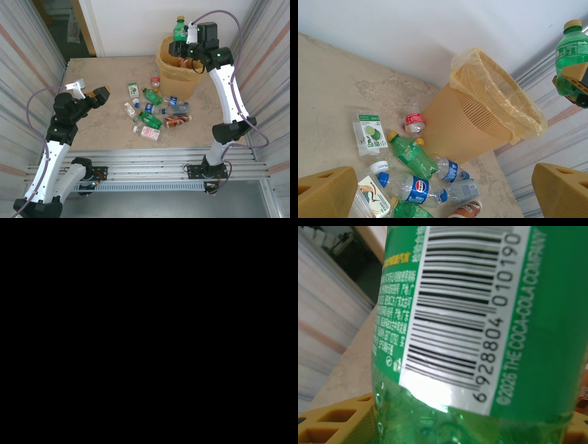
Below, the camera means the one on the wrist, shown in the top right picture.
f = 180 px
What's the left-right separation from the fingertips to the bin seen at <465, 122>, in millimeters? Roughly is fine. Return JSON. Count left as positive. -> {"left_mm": -59}
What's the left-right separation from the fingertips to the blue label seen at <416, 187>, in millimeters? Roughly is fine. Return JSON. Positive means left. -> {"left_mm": 57}
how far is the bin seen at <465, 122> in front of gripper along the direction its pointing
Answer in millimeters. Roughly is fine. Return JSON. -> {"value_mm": 318}
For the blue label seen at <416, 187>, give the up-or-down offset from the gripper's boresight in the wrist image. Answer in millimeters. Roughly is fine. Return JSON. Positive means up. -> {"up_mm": -261}
